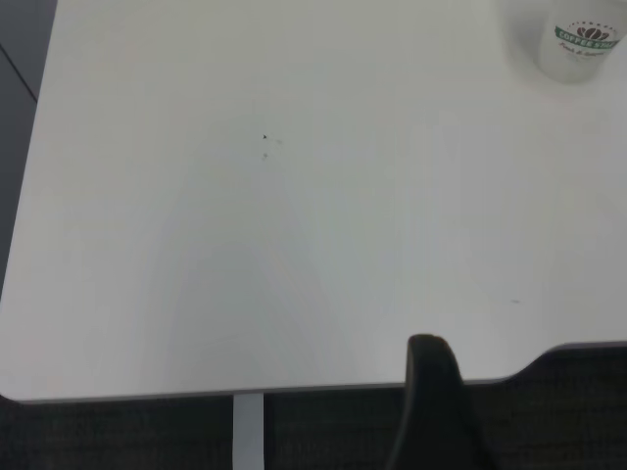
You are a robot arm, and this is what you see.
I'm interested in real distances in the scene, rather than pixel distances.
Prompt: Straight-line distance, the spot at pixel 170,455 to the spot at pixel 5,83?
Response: 0.887 m

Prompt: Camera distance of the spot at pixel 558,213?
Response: 0.527 m

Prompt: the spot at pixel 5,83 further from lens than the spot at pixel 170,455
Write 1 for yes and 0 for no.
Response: 0

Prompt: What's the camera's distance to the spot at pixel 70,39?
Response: 0.627 m

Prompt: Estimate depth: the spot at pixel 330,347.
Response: 0.479 m

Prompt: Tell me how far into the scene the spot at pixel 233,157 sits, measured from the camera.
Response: 0.559 m

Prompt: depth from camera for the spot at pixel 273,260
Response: 0.513 m

